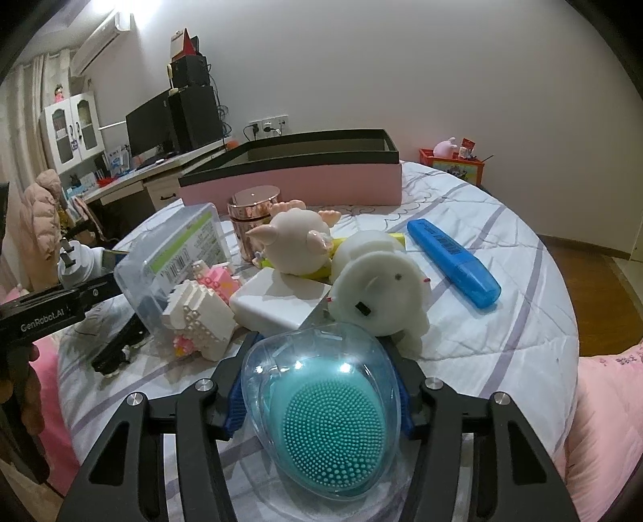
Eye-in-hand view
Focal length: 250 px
depth at pixel column 478, row 388:
8.8 cm
pixel column 241, row 69/pixel column 372, row 378 farther from lens:
pixel column 241, row 69
pixel column 454, row 141 depth value:
99.6 cm
